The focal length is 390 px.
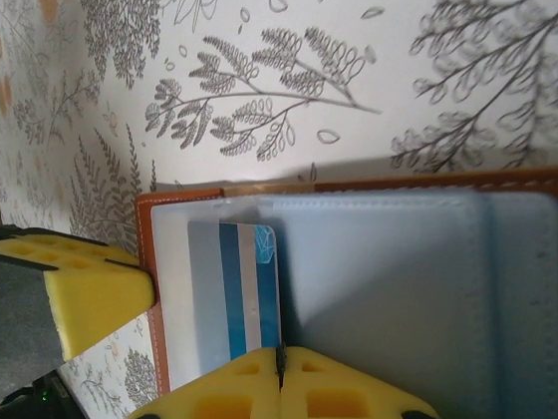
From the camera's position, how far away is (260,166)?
11.3 cm

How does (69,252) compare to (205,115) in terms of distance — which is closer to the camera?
(205,115)

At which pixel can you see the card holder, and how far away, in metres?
(451, 178), 0.073 metres

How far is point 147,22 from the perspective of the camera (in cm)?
14.9

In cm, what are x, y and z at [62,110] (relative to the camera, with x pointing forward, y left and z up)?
(24.6, 13.8, 6.3)

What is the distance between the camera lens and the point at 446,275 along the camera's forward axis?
0.067 meters

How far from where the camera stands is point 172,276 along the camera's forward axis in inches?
5.78

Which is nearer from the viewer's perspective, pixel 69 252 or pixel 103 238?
pixel 69 252

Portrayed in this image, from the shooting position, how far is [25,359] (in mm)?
141

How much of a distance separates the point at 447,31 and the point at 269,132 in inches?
2.02

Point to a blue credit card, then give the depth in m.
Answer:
(247, 289), 0.107 m

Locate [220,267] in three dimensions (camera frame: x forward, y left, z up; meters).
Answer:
(0.118, 0.018, -0.018)

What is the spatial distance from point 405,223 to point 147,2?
0.433ft

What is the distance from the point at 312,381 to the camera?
0.235 feet

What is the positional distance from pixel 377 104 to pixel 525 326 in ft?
0.163

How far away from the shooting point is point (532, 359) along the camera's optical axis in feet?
0.199

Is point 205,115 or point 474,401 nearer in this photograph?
point 474,401

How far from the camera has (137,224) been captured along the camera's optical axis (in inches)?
6.51

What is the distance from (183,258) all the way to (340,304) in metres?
0.071
